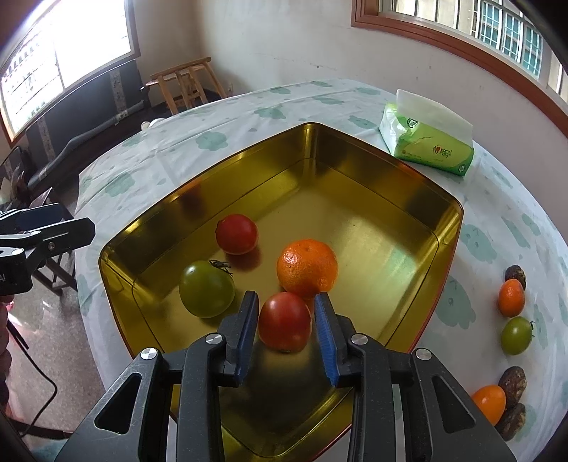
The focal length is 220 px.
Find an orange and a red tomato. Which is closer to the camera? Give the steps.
Orange: pixel (307, 268), depth: about 12.7 cm
Red tomato: pixel (237, 234), depth: about 15.2 cm
Depths: 12.7 < 15.2
Answer: orange
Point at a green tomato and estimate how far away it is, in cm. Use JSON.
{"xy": [207, 293], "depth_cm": 12.2}
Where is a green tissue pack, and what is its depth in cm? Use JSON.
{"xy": [426, 142], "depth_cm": 21.9}
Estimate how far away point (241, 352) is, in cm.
7.4
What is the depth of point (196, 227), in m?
0.183
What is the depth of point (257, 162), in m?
0.190
